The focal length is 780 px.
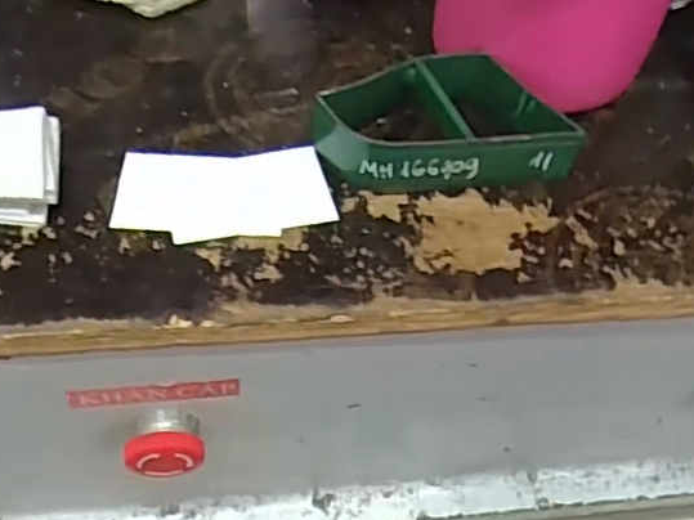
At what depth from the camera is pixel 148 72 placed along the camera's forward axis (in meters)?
0.415

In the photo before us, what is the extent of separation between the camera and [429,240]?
359mm

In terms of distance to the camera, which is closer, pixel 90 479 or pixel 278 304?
pixel 278 304

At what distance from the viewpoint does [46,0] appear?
44.6 centimetres

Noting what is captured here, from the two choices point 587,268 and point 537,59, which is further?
point 537,59

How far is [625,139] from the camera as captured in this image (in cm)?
42.3

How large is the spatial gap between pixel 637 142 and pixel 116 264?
27.7 cm

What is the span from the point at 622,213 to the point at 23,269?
10.95 inches

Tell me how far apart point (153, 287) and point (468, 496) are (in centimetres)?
28.4

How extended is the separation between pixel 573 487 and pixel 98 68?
39.7 centimetres

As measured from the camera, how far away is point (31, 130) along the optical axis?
0.341m

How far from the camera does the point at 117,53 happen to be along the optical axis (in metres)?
0.422

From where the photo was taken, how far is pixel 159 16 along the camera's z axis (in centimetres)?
45.0

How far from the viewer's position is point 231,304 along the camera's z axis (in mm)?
323

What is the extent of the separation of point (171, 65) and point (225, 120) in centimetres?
5.3

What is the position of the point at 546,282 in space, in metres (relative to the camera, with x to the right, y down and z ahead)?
(0.088, 0.010, 0.351)

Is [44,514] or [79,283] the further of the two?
[44,514]

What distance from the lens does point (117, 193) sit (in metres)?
0.356

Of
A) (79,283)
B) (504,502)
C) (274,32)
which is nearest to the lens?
(79,283)

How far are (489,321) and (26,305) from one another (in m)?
0.196

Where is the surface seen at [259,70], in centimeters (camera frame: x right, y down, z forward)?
(-4.8, -10.4, 42.7)

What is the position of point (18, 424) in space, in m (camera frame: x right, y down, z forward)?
(-0.199, 0.099, 0.464)

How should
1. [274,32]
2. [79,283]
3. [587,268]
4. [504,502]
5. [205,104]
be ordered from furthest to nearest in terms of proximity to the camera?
[504,502] → [274,32] → [205,104] → [587,268] → [79,283]
